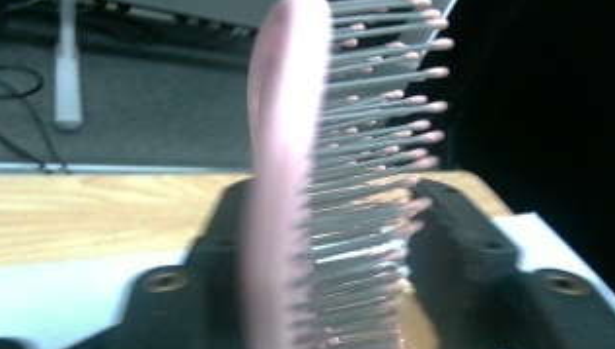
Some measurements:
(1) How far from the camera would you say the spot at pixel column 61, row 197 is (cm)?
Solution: about 30.4 cm
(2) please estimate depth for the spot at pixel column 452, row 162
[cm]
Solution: about 150.1 cm
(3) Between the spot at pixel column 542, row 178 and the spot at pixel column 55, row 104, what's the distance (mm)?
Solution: about 1432 mm
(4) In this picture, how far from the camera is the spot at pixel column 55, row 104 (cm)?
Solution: about 123.5 cm
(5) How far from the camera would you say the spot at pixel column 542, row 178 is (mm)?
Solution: about 1224 mm
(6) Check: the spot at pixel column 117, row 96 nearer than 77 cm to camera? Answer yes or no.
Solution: no
